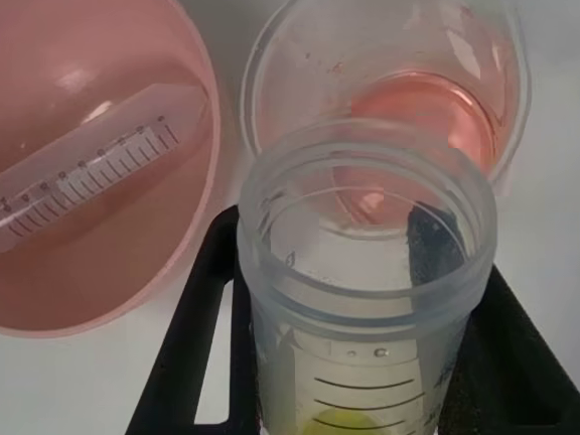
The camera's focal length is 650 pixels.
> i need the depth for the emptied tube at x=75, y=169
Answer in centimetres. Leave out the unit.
27.9
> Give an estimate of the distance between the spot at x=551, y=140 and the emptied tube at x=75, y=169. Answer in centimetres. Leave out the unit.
20.1
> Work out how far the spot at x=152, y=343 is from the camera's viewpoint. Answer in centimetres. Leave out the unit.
31.7
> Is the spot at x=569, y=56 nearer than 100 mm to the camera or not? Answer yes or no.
No
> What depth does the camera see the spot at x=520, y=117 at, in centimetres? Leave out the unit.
26.5
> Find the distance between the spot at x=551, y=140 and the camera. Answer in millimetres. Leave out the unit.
273
